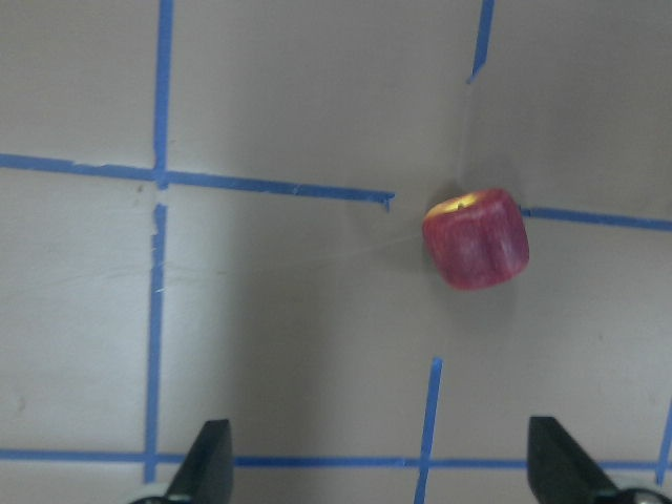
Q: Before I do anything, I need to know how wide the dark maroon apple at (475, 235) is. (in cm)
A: 7.0cm, roughly.
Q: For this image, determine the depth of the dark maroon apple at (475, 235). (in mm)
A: Its depth is about 350mm.
